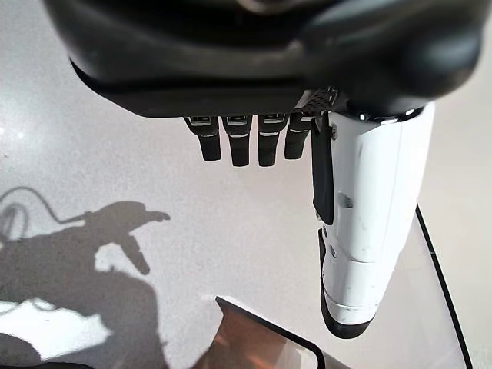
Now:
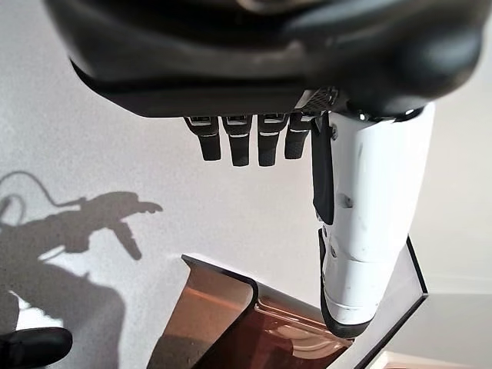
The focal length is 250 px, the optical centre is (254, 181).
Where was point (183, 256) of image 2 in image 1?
[217, 298]
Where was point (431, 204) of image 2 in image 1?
[476, 267]
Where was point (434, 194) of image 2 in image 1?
[479, 257]
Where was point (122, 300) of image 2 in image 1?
[153, 342]
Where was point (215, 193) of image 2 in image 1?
[255, 232]
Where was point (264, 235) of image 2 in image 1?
[300, 284]
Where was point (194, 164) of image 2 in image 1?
[237, 201]
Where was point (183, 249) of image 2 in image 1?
[218, 291]
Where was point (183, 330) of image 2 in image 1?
out of view
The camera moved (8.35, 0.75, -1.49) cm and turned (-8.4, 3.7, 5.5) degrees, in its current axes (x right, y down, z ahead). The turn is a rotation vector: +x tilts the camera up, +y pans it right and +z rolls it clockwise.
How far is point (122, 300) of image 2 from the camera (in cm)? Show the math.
Match in image 1: (153, 342)
Lens distortion: small
Without the rotation = (153, 342) rotated by (8.4, -3.7, -5.5) degrees = (156, 306)
Shift in x = 156 - 122 = 34 px
Pixels from centre = 156 - 254 = -98 px
Depth = (focal length * move right - pixels from centre * move ahead) / shift = (250 * 8.35 - (-98) * (-1.49)) / 34 = (2087.5 - 146.02) / 34 = 1941.48 / 34 = 57.1 cm
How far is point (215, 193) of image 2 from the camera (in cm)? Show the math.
Match in image 1: (255, 232)
Lens distortion: small
Without the rotation = (255, 232) rotated by (8.4, -3.7, -5.5) degrees = (242, 195)
Shift in x = 242 - 215 = 27 px
Pixels from centre = 242 - 254 = -12 px
Depth = (focal length * move right - pixels from centre * move ahead) / shift = (250 * 8.35 - (-12) * (-1.49)) / 27 = (2087.5 - 17.88) / 27 = 2069.62 / 27 = 76.7 cm
